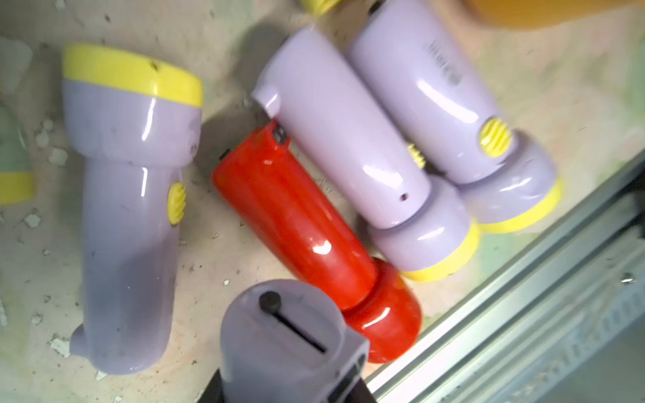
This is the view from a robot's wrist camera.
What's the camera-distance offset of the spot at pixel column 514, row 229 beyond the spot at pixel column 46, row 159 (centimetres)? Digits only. 4.4
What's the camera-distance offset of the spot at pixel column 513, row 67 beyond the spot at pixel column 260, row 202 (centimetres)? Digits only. 6.5
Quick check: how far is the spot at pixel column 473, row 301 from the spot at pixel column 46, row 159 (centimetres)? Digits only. 26.5
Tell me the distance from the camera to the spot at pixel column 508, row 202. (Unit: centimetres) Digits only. 14.4
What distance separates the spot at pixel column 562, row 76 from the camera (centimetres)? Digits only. 19.1
